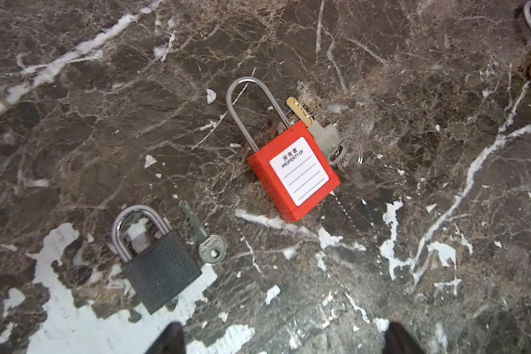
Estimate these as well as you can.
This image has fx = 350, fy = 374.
### Left or right: which direction should I push the dark padlock seen at 162,270 to widen its gap from the photo's centre line?
left

### To slide the small key seen at 210,242 away from the red padlock seen at 293,171, which way do I push it, left or right, from the camera's view?
left

### After releasing the red padlock seen at 293,171, which way in the camera image should the wrist move to get to the small key seen at 210,242, right or left?
left

